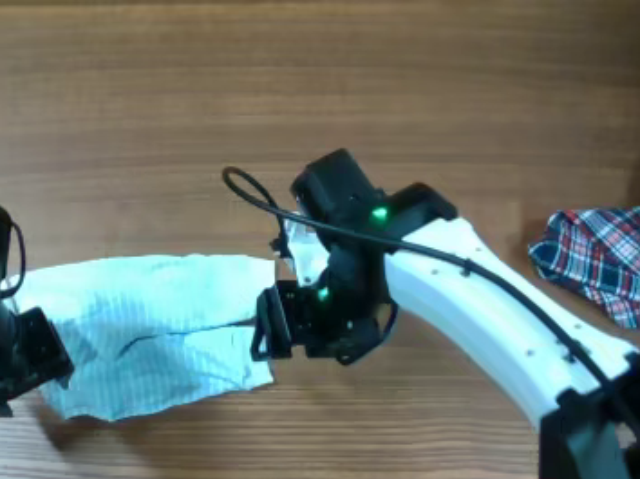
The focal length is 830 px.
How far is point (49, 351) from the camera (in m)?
0.77
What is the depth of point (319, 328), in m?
0.74
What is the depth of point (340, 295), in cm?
71.8
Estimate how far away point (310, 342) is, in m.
0.74
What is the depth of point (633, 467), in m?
0.48
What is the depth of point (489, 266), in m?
0.54
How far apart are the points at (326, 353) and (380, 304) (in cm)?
8.8
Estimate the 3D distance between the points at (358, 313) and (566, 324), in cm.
24.4
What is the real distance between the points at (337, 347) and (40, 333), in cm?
27.8
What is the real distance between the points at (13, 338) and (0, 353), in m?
0.02
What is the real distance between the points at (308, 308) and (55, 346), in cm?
23.7
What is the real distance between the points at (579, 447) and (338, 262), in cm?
24.8
